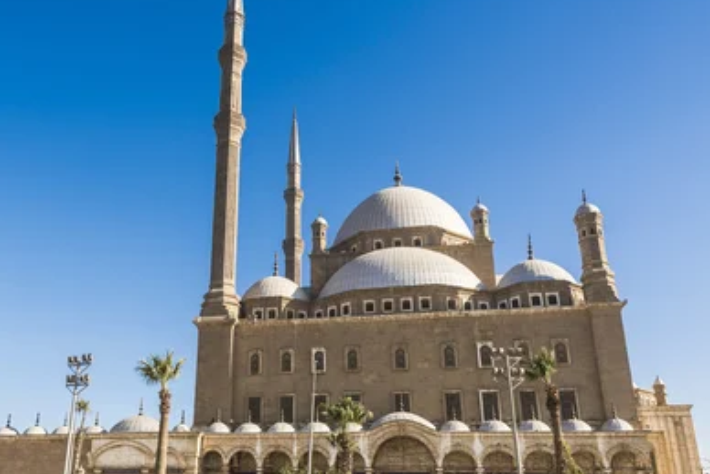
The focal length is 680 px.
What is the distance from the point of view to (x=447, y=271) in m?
46.9

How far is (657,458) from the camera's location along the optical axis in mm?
38494

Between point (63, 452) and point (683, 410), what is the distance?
37.9 meters

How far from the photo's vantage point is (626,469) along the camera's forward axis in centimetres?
3688

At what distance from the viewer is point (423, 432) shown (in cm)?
3749

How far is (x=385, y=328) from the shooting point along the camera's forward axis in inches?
1721

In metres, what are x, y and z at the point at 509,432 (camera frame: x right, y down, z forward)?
(8.29, 10.63, 37.58)

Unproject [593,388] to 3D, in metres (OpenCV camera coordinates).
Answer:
(13.64, 8.82, 40.76)

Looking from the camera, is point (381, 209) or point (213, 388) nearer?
point (213, 388)

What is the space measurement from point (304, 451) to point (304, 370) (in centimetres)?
611

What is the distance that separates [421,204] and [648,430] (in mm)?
24067

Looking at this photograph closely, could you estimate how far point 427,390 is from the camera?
138 feet

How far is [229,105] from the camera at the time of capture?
4817 centimetres

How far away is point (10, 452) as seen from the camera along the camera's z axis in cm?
4115

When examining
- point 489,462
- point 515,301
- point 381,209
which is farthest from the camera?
point 381,209

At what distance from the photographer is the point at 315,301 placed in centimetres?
4839

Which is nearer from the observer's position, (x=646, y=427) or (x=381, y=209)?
(x=646, y=427)

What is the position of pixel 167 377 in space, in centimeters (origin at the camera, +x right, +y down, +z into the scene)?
(-758, 570, 2676)

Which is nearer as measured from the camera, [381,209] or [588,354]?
[588,354]

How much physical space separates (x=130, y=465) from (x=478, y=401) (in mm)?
21103

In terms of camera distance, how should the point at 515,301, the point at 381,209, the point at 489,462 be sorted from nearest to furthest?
the point at 489,462
the point at 515,301
the point at 381,209

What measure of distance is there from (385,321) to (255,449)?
11.5 m

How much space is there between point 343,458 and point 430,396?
10149 millimetres
